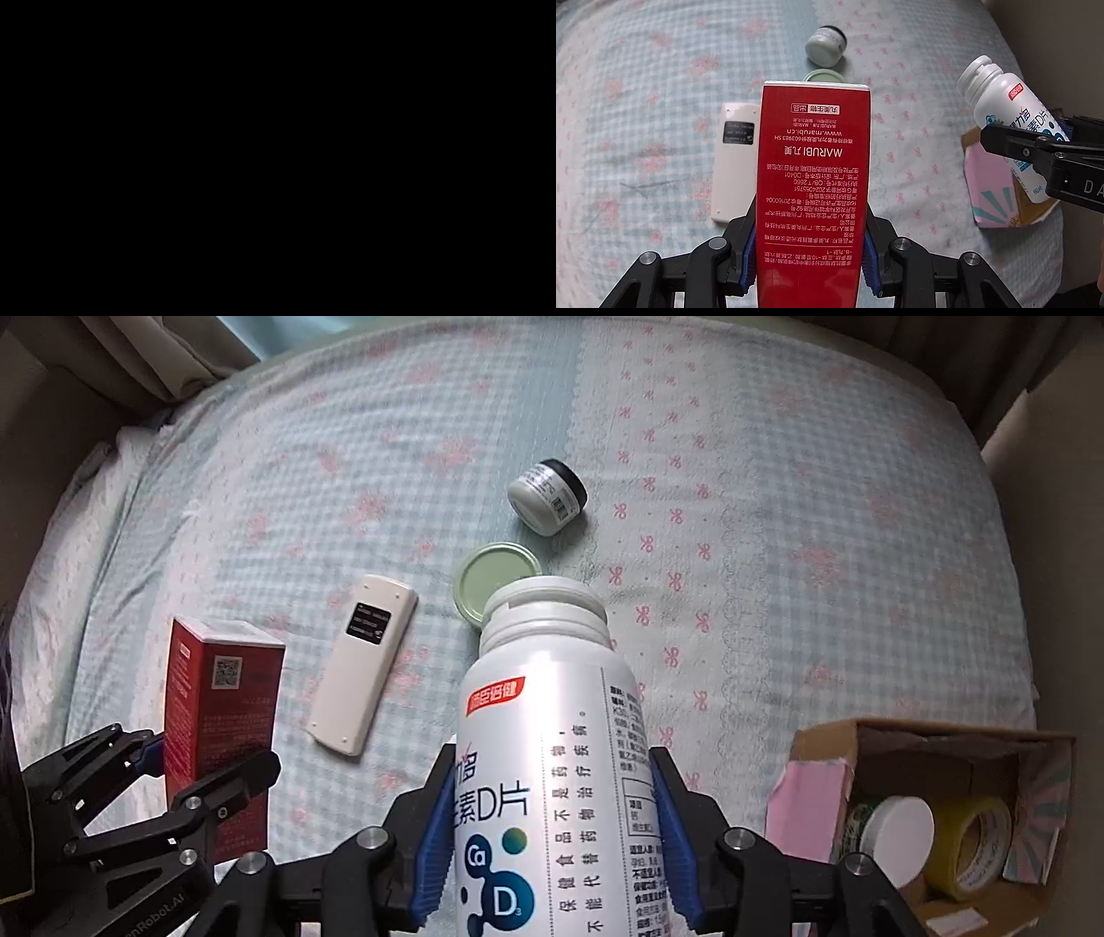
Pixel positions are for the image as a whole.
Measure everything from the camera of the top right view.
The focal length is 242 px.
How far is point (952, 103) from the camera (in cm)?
38.0
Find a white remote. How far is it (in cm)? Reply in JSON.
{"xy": [735, 164], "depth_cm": 28.4}
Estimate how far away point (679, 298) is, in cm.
21.7
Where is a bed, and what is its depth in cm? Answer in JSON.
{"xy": [615, 133], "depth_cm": 27.8}
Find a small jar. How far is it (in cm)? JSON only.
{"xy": [825, 46], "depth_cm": 32.4}
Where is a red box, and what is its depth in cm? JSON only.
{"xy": [813, 203], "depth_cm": 8.2}
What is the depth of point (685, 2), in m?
0.367
